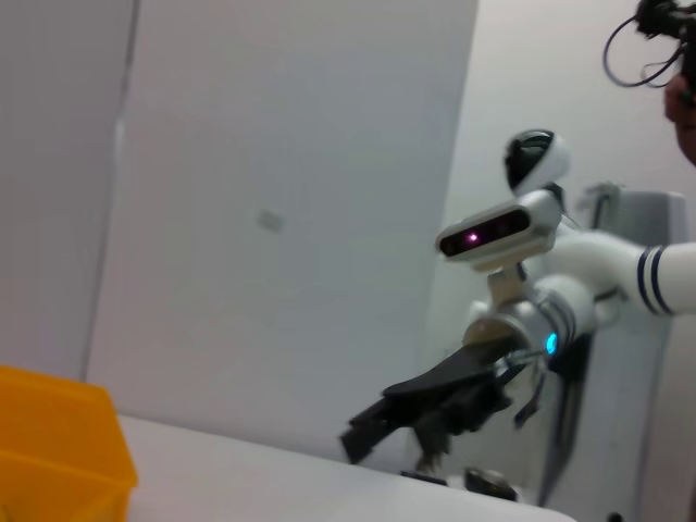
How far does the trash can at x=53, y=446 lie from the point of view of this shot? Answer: 0.476 meters
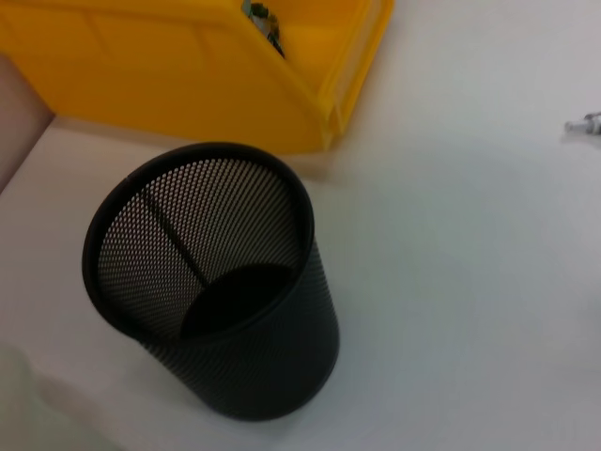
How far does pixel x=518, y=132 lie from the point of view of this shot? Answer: 0.328 meters
